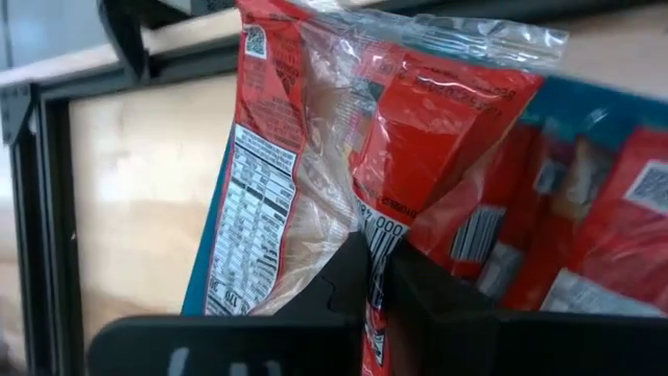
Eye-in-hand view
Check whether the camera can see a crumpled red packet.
Yes
